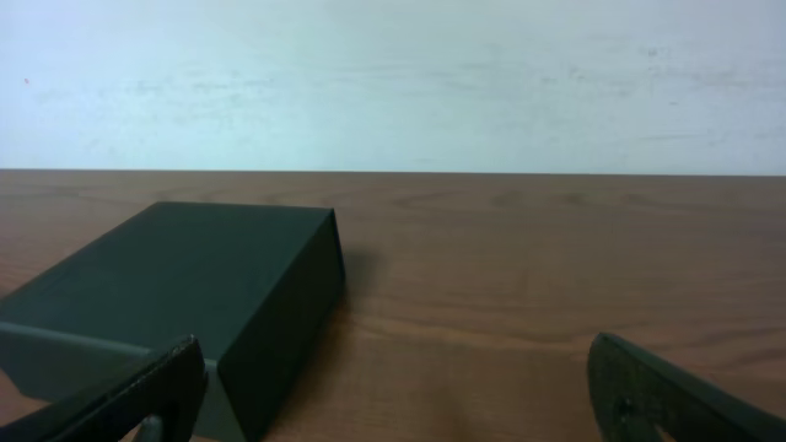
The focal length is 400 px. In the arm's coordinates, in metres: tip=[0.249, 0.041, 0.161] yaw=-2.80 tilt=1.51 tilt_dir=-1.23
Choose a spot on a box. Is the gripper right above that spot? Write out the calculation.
Box: pixel (222, 271)
Going straight down, the gripper lands: below the image
Gap right in the image ≈ -0.133 m
Gap up in the image ≈ 0.172 m
Image right, in the arm's axes = (cos(yaw), sin(yaw)) = (cos(-2.80), sin(-2.80)) = (-0.942, -0.335)
Image up, in the arm's axes = (-sin(yaw), cos(yaw)) = (0.335, -0.942)
Move = gap right × image right + gap up × image up = -0.133 × (-0.942, -0.335) + 0.172 × (0.335, -0.942) = (0.183, -0.117) m
Goal = tip + move = (0.249, 0.041) + (0.183, -0.117) = (0.432, -0.076) m
Distance to move = √(0.183² + (-0.117)²) = 0.217 m
Lined up (within 0.02 m)? 0.217 ≥ 0.02, so no
